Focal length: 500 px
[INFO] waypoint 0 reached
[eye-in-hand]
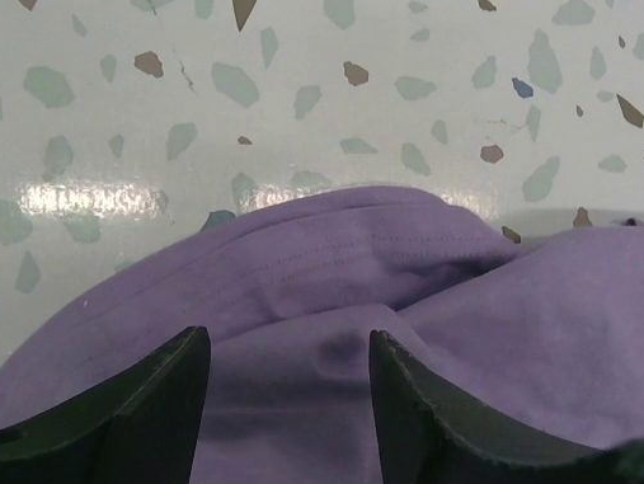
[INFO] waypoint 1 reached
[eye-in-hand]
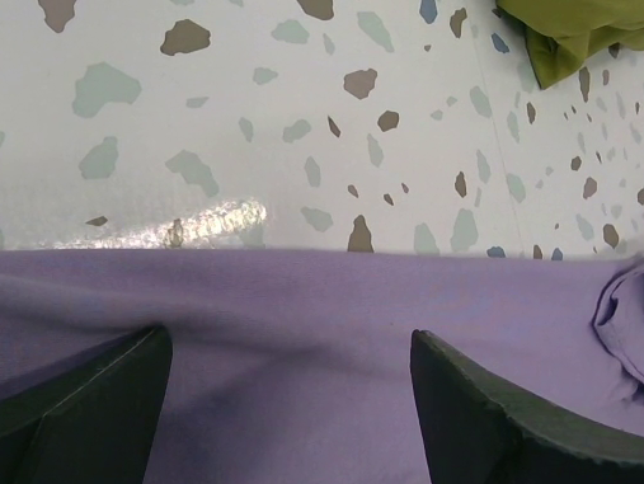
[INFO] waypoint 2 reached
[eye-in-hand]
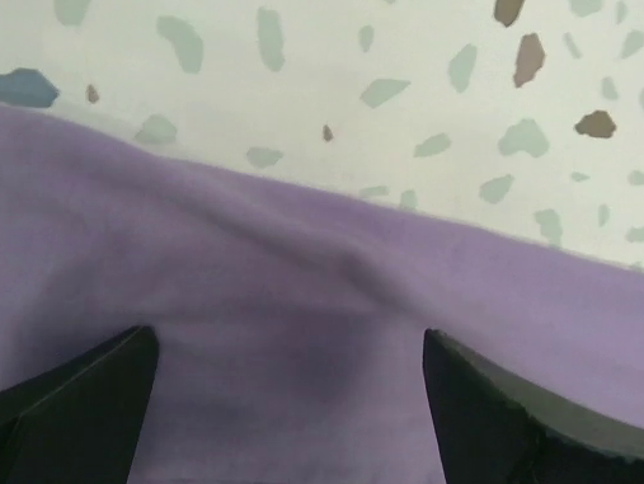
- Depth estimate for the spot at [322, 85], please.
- ~164 millimeters
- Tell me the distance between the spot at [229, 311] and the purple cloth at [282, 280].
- ~20 millimeters
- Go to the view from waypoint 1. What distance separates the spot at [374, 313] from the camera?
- ~197 millimeters
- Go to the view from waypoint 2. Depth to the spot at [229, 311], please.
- ~158 millimeters
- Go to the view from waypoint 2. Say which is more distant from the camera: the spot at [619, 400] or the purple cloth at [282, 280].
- the spot at [619, 400]
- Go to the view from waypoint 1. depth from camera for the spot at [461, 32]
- ~257 millimeters
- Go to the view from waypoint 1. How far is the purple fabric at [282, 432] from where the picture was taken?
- ~166 millimeters
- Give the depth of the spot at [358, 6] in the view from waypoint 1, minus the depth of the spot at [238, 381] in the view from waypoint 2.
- 58 millimeters
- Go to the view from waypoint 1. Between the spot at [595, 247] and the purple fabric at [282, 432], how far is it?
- ~247 millimeters
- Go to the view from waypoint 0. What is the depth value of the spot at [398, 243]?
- ~194 millimeters
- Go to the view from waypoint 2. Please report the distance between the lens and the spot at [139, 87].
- ~148 millimeters
